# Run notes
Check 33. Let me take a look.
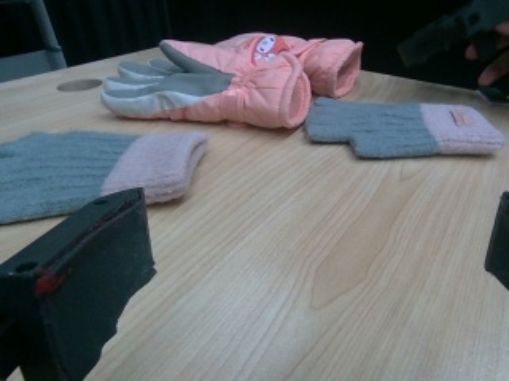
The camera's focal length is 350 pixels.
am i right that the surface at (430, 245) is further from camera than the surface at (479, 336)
Yes
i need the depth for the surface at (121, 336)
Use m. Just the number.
0.146
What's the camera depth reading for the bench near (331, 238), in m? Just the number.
0.188
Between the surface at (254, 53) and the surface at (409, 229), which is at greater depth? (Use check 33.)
surface at (254, 53)
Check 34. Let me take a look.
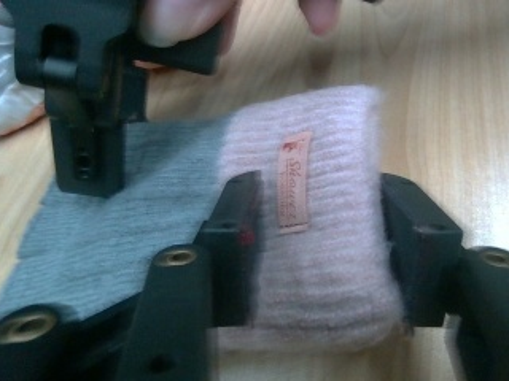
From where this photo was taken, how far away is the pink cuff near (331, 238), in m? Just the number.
0.087
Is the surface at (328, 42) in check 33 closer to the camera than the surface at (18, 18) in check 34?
No
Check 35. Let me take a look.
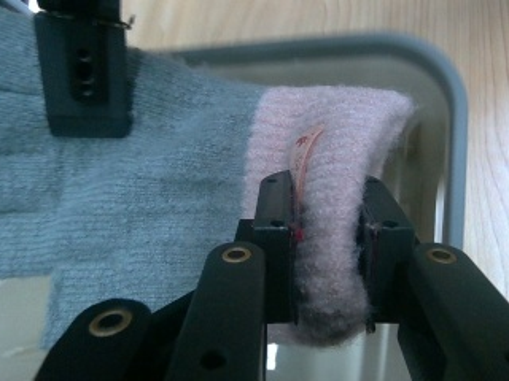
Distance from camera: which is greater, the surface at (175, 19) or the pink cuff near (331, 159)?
surface at (175, 19)
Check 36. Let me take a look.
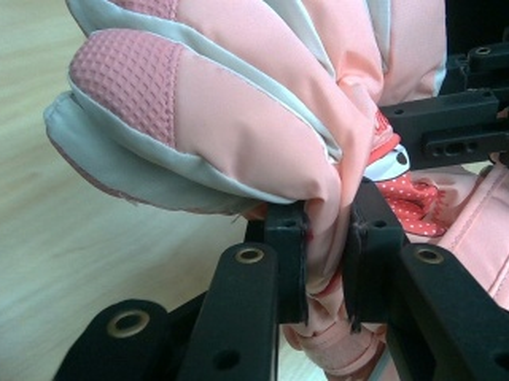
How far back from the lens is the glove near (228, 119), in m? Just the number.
0.074
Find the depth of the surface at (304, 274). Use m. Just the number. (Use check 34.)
0.098
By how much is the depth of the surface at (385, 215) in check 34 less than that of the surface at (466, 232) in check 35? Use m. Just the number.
0.092
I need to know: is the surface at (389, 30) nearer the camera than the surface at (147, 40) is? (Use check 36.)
No
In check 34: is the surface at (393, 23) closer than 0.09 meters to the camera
No
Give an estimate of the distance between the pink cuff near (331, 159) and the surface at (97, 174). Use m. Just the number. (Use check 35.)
0.080
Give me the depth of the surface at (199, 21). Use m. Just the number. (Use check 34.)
0.124
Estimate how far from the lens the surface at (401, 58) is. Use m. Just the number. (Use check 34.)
0.153
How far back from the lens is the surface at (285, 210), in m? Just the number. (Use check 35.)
0.083
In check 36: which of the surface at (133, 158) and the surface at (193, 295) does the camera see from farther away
surface at (193, 295)
